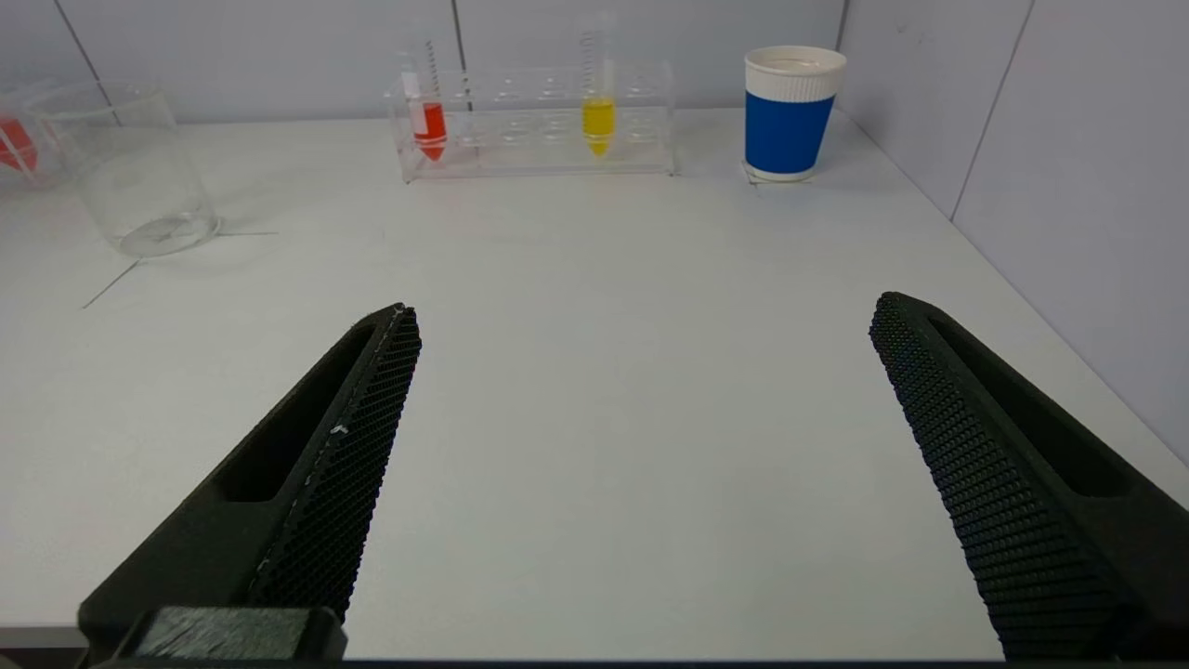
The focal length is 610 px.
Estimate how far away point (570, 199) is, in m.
0.490
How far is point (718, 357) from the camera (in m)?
0.331
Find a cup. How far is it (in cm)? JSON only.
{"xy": [794, 72], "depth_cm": 43.9}
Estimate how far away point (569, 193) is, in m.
0.499
